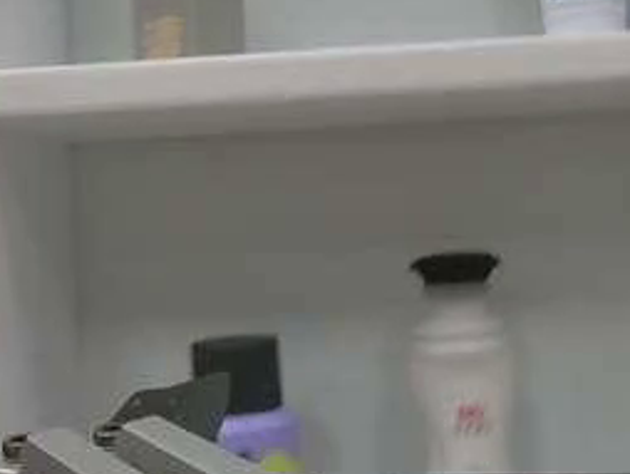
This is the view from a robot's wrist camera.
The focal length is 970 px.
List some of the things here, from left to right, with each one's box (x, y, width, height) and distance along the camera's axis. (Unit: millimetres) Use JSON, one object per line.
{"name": "purple bottle", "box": [191, 335, 109, 137], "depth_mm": 352}
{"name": "white bottle", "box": [412, 251, 101, 223], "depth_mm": 367}

